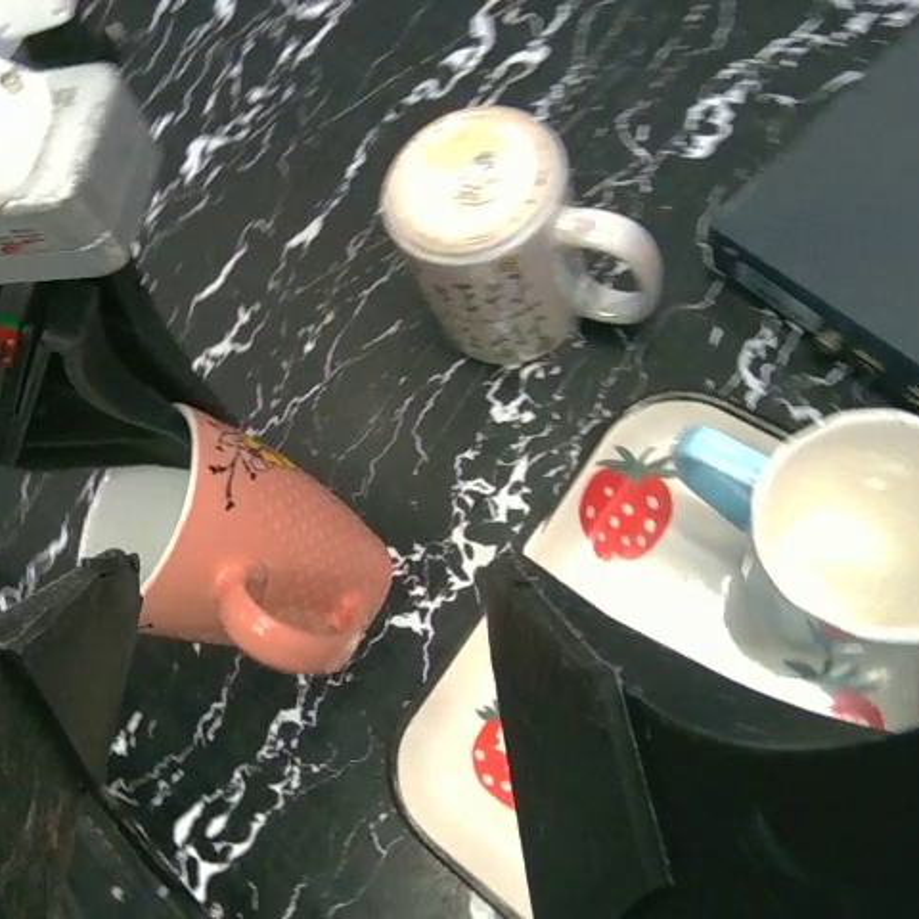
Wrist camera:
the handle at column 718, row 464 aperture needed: 33 mm
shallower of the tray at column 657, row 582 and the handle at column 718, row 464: The handle
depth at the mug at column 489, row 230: 372 mm
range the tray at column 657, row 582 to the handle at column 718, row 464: 109 mm
